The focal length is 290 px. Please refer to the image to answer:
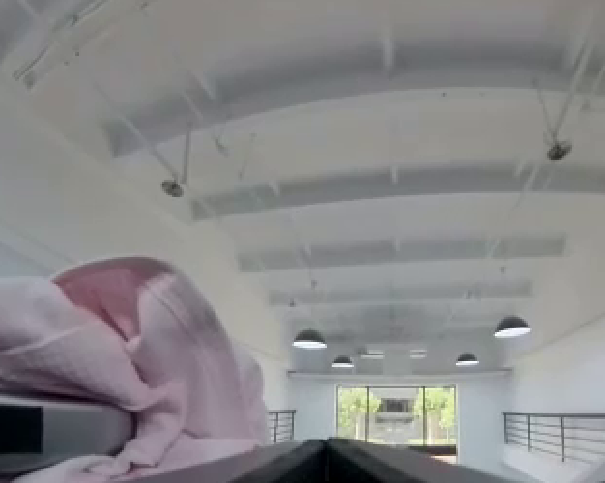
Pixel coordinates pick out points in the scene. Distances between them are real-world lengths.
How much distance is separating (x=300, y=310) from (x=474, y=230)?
3708mm

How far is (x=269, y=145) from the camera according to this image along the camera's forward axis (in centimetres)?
311.1

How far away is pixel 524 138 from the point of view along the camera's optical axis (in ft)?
8.190

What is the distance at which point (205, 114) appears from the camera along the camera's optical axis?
263.6 cm

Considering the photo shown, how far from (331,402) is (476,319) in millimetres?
3909

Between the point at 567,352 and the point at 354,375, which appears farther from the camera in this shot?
the point at 354,375

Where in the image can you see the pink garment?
(124, 346)

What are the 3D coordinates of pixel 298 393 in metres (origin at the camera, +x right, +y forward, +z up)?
(-0.149, 6.666, -3.774)

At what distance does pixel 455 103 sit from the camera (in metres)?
2.377

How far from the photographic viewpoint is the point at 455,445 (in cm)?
491.0

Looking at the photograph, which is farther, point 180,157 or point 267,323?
point 267,323

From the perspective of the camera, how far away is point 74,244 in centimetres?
260.6

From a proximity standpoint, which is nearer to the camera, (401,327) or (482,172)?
(482,172)

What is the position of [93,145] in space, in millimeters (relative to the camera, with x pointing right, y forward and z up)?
(-2195, 2786, 1067)

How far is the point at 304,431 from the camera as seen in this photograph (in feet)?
20.107

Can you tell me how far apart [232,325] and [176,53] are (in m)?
4.008

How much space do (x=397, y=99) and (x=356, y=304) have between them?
402.7 cm

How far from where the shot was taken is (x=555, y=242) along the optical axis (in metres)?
3.727
